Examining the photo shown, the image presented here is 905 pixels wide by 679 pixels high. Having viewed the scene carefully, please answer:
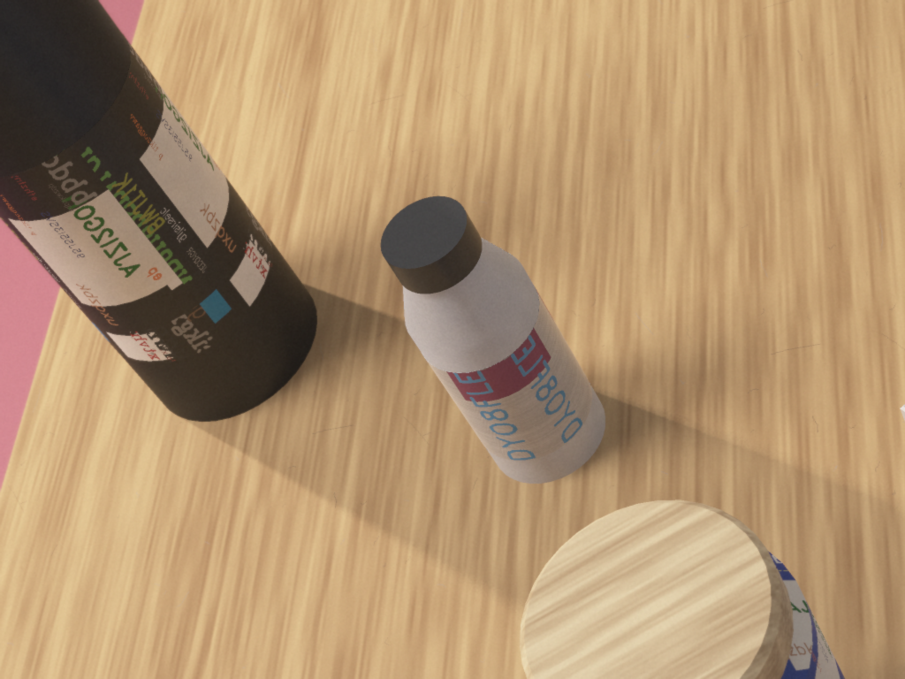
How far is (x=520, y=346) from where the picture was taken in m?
0.587

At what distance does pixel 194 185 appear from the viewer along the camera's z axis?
65.8 centimetres

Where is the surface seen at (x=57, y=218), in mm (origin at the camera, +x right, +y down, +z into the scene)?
(-139, -43, 632)

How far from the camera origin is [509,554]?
62.3 centimetres

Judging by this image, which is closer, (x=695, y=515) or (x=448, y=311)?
(x=695, y=515)

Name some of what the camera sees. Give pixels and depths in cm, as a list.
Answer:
- bottle (492, 343): 58.0 cm

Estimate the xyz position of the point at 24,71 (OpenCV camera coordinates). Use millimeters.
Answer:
(-141, -88, 589)

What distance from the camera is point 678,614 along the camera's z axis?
0.430 m

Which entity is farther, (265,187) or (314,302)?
(265,187)

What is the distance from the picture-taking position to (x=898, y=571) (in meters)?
0.560

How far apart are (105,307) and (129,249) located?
3.3cm

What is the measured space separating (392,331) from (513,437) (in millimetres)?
113

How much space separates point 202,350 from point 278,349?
3.4 centimetres

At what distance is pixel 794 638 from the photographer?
17.01 inches

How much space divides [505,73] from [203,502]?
9.16 inches

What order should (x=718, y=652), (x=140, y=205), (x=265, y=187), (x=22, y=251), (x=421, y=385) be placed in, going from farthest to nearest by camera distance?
1. (x=22, y=251)
2. (x=265, y=187)
3. (x=421, y=385)
4. (x=140, y=205)
5. (x=718, y=652)

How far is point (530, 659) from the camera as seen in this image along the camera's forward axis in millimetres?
438

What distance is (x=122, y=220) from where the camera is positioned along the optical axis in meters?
0.639
